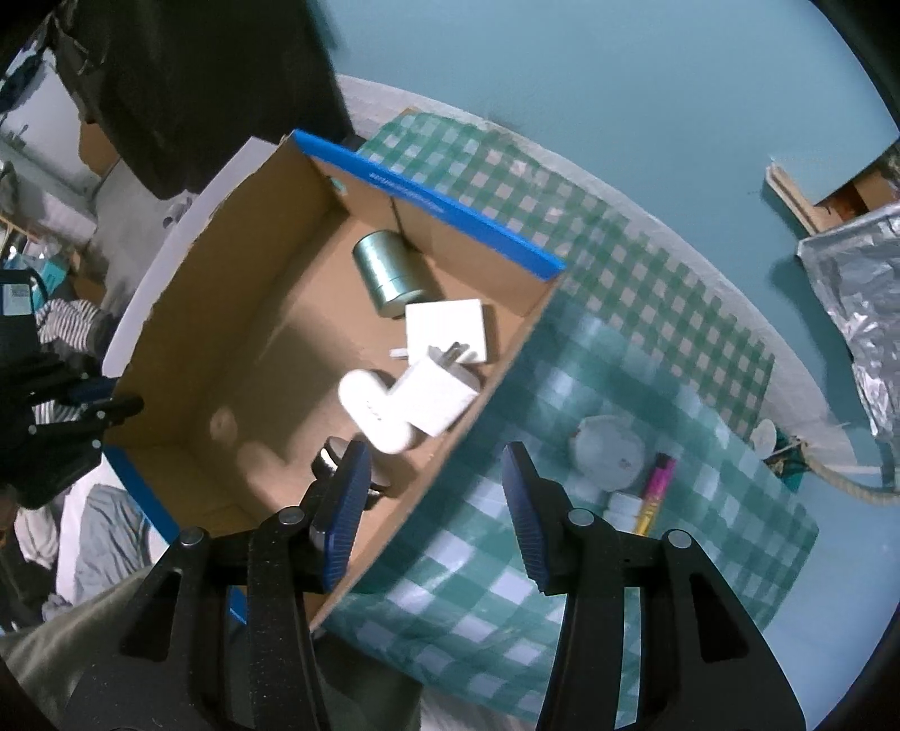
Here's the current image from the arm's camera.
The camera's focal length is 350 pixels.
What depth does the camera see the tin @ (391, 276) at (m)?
about 0.258 meters

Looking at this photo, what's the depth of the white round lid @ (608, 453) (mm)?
about 250 millimeters

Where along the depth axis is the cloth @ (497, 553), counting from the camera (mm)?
about 262 millimeters

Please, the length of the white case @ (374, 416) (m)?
about 0.073 meters

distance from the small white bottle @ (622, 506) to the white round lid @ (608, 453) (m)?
about 0.048 meters

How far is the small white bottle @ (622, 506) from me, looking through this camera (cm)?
about 23.7 centimeters

